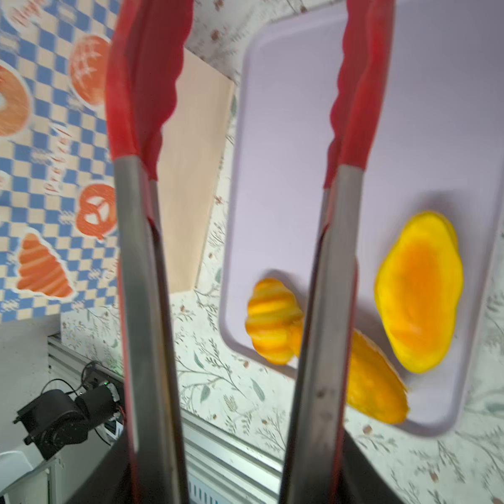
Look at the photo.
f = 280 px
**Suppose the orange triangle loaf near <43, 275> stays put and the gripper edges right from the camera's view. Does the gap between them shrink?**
no

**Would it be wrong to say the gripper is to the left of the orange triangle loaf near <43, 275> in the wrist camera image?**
yes

